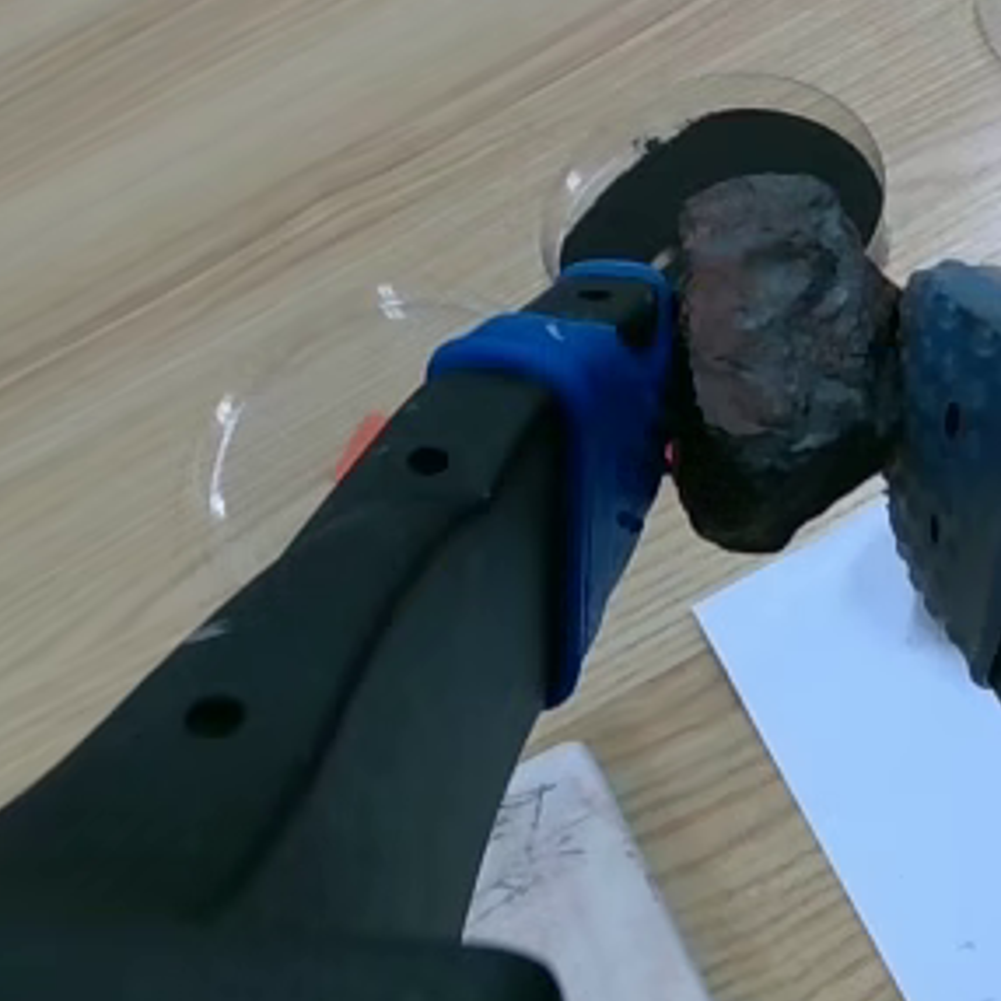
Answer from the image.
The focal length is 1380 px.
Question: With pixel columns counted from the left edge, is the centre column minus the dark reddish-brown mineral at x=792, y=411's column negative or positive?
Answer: negative

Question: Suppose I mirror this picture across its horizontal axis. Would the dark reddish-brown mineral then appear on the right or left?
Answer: right

